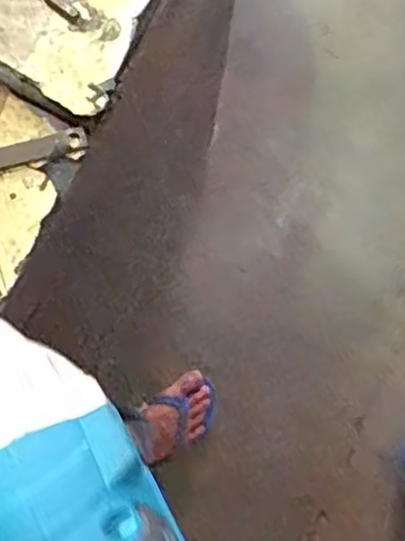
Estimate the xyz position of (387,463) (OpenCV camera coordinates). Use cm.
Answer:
(33.5, 34.4, 135.2)

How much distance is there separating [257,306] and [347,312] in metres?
0.17

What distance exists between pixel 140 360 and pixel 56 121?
34.63 inches

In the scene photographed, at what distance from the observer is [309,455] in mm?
1375

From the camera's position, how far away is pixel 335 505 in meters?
1.36

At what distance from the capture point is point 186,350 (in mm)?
1312

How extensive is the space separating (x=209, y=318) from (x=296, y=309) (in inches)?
6.50

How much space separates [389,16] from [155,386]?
843mm

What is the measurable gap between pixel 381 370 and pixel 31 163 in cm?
102.5

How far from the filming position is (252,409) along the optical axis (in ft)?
4.49

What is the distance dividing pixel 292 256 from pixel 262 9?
476 millimetres

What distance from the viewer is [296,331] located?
1341 mm

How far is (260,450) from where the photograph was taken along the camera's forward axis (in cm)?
138.1

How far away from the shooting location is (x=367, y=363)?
4.429 ft

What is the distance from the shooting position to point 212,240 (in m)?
1.34

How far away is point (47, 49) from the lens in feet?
1.51

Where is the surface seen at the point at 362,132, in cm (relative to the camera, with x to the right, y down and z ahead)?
(30.2, -26.3, 131.2)

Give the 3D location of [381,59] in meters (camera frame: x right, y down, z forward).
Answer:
(0.346, -0.410, 1.327)
